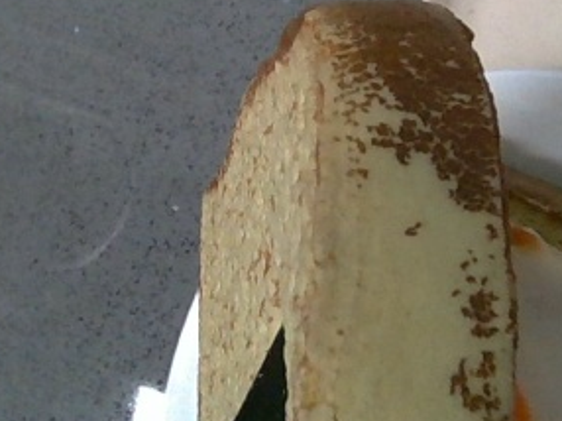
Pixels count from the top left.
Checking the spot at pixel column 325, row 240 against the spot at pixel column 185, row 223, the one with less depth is the spot at pixel column 325, row 240.
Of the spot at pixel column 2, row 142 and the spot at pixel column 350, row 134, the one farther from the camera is the spot at pixel column 2, row 142.
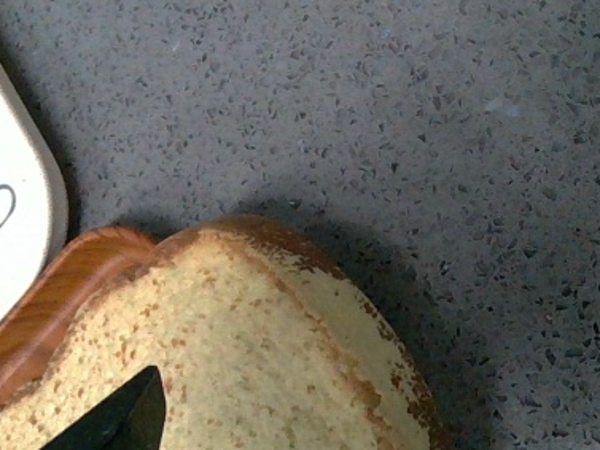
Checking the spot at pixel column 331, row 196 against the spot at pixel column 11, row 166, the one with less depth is the spot at pixel column 331, row 196.
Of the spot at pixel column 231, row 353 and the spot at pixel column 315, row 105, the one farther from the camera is the spot at pixel column 315, row 105.
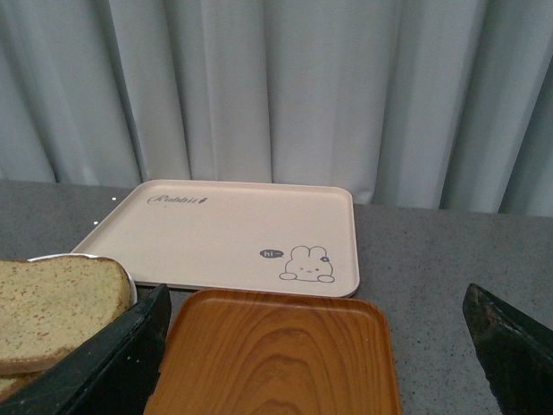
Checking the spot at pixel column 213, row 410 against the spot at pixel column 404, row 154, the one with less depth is the spot at pixel column 213, row 410.
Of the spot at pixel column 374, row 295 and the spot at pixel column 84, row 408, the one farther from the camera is the spot at pixel column 374, row 295.
